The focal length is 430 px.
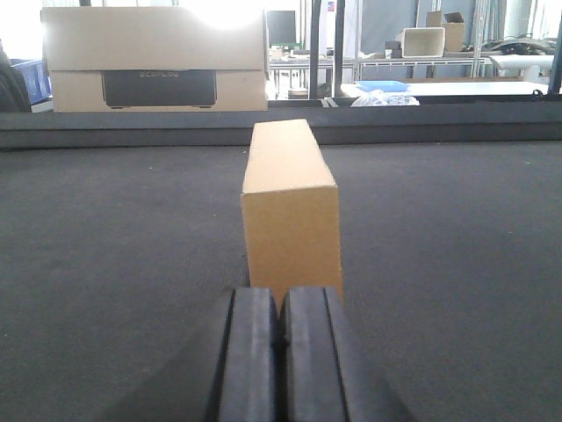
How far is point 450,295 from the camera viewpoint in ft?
1.35

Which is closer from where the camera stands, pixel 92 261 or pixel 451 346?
pixel 451 346

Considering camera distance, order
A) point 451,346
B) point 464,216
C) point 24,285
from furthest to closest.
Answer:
point 464,216
point 24,285
point 451,346

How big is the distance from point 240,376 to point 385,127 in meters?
0.96

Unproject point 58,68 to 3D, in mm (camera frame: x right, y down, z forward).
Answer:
(-473, -272, 968)

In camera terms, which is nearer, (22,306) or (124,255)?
(22,306)

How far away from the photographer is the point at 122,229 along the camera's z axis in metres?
0.57

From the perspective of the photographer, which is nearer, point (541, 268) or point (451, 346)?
point (451, 346)

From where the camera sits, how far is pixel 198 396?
72 mm

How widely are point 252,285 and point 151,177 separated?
57.0 cm

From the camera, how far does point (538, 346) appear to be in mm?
343

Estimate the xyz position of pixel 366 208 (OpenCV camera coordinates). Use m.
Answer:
(0.134, 0.025, 0.624)

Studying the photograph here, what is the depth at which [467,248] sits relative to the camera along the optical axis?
1.651 feet

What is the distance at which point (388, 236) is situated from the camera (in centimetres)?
53.6

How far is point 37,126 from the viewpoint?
0.98 meters

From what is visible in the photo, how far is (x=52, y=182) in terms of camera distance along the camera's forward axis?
2.536ft

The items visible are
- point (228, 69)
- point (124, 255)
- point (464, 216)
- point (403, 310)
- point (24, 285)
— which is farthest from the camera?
point (228, 69)

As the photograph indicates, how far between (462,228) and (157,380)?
0.54 m

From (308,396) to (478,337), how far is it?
33.5 centimetres

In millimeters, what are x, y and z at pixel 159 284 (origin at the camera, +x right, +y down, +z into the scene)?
(-115, 94, 441)

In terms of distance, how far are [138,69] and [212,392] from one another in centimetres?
99.5

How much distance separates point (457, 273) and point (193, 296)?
0.27 m

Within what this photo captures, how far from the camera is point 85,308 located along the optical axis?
0.41 m
